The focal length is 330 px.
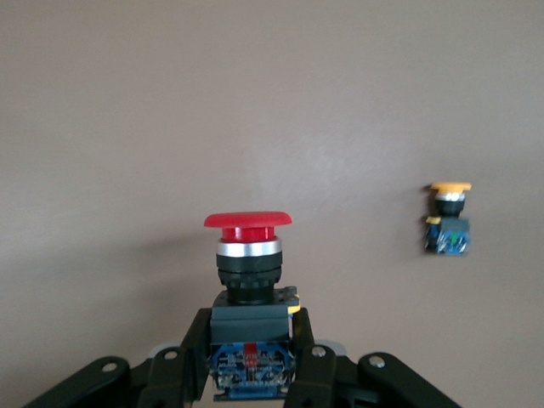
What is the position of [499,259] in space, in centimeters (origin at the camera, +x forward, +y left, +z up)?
(37.6, -26.0, -6.3)

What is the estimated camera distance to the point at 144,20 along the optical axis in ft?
1.128

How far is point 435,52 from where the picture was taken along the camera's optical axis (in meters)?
0.369

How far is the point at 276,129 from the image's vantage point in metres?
0.355

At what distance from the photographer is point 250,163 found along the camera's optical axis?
35.3 centimetres

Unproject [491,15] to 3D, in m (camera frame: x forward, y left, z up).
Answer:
(0.373, -0.249, 0.217)

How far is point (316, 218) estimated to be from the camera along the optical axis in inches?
14.13

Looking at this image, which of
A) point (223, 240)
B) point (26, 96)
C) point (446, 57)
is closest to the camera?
point (223, 240)

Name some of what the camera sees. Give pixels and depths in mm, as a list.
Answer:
- button (247, 281): 137 mm

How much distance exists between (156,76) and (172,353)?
1.012ft

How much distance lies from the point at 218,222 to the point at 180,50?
27.8 cm

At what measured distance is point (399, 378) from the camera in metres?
0.099

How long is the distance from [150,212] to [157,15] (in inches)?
8.18

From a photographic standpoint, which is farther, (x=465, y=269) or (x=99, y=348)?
(x=465, y=269)

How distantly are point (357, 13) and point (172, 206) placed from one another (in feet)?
0.961

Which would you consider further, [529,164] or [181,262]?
[529,164]

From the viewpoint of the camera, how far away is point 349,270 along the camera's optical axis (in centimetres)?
36.2

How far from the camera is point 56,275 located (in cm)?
33.7
